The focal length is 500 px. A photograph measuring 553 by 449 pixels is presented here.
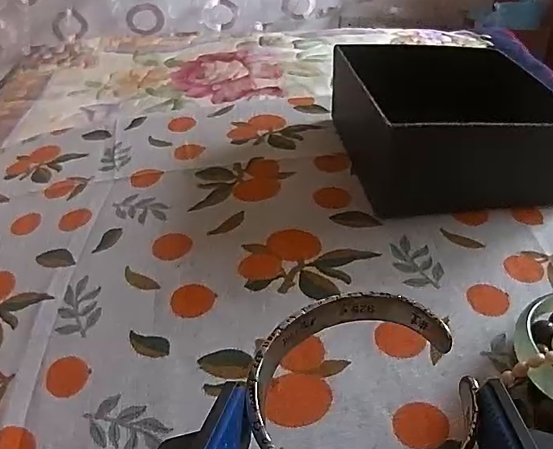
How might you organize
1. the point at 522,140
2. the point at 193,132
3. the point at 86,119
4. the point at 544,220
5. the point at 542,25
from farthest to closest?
the point at 542,25, the point at 86,119, the point at 193,132, the point at 544,220, the point at 522,140

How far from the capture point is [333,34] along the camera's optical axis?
1343 millimetres

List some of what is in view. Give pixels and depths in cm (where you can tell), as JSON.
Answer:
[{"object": "silver engraved cuff bangle", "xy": [350, 404]}, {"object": "orange-print cover", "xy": [204, 283], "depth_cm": 23.1}, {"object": "open black box", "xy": [455, 129], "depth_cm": 22.9}]

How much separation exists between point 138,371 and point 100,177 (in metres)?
0.16

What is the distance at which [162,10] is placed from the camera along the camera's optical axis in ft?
6.37

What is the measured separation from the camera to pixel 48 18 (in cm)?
184.6

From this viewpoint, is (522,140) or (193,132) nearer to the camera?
(522,140)

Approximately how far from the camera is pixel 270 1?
199.1 centimetres

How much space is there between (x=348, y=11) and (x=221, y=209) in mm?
2045

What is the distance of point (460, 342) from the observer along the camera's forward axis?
0.640 ft

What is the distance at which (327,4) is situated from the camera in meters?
2.03

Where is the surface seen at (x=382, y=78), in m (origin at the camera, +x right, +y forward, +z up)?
(0.071, 0.335, 0.104)

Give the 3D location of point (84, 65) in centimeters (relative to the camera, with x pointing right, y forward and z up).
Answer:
(-51.3, 119.0, 41.7)

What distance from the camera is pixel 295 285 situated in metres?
0.23

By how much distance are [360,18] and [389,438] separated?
85.86 inches

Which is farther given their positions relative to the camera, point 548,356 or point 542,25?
point 542,25

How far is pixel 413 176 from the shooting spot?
0.24 metres

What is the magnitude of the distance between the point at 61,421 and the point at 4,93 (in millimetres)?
1113
